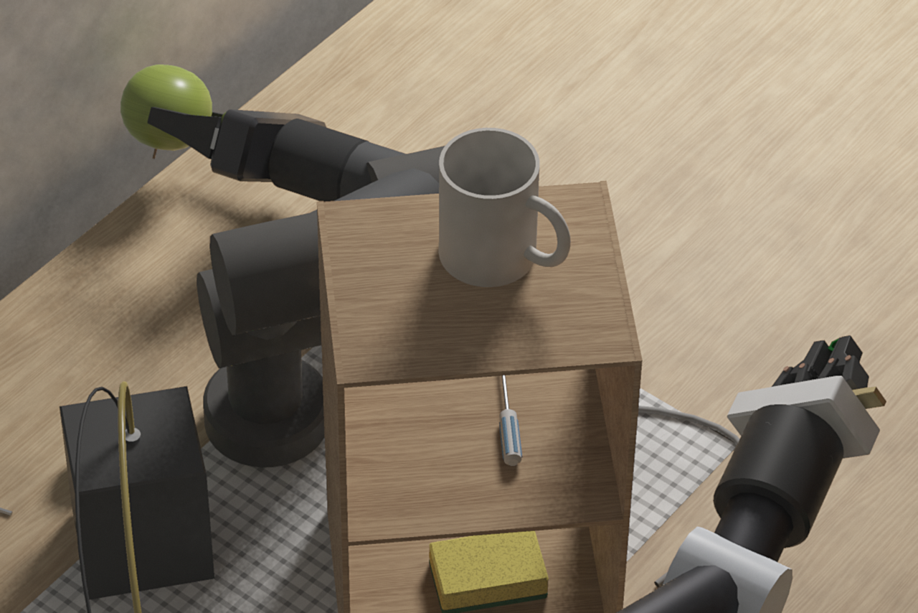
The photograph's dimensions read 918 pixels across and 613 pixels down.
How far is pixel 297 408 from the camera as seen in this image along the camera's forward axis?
275.5 centimetres

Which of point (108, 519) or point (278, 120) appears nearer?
point (108, 519)

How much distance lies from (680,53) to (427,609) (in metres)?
0.729

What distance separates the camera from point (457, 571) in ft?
8.664

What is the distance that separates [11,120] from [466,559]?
0.599 metres

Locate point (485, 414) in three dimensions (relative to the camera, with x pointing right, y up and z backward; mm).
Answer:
(22, -87, -2547)

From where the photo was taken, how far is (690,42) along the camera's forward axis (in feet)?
10.264

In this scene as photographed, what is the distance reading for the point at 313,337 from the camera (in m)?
2.664

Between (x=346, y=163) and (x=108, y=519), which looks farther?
(x=346, y=163)

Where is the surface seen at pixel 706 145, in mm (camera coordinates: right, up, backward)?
(236, 154, -3031)

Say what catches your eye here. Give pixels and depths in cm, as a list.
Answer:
- screwdriver (509, 432): 251.6 cm

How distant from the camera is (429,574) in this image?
2672mm

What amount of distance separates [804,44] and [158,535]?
0.900 meters

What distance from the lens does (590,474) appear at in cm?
250.6

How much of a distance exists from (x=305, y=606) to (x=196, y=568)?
9.7cm

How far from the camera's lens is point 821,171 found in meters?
3.009

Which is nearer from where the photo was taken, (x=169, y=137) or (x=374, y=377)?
(x=374, y=377)

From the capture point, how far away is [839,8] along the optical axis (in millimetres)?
3165
